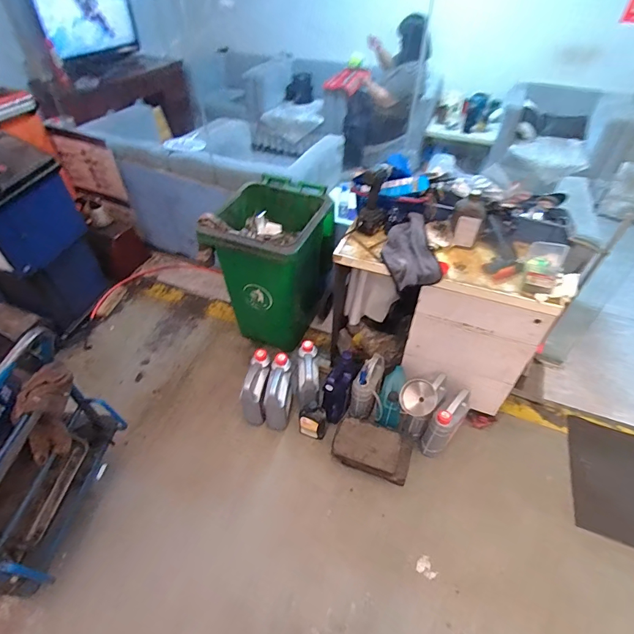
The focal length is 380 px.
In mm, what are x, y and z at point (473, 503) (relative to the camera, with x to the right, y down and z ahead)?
(614, 732, 1480)

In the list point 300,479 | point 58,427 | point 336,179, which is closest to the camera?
point 58,427

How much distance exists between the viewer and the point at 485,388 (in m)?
1.527

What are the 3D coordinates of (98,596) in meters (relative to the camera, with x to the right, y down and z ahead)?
(-0.738, 0.942, 1.275)

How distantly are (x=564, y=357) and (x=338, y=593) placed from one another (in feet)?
5.060

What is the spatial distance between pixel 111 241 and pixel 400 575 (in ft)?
7.616

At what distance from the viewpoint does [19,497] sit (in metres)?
1.185

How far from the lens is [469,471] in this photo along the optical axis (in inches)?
61.00

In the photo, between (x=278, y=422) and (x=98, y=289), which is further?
(x=98, y=289)

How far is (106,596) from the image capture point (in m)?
1.277

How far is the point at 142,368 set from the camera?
1.966 meters

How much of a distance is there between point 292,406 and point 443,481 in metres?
0.716

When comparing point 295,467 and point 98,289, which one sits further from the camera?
point 98,289

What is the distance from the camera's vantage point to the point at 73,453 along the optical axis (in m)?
1.309

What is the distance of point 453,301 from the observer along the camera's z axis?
1398mm

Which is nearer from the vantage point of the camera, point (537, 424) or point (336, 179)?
point (537, 424)

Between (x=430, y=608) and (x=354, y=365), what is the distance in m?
0.895

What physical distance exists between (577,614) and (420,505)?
0.551m

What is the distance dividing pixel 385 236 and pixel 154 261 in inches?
70.68

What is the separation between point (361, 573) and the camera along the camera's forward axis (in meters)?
1.338

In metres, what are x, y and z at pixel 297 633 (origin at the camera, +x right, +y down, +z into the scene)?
(-0.063, 1.005, 1.200)

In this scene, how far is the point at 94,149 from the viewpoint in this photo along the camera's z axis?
7.207ft

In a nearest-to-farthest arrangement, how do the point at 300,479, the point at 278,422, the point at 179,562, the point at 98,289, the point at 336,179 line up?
the point at 179,562, the point at 300,479, the point at 278,422, the point at 98,289, the point at 336,179
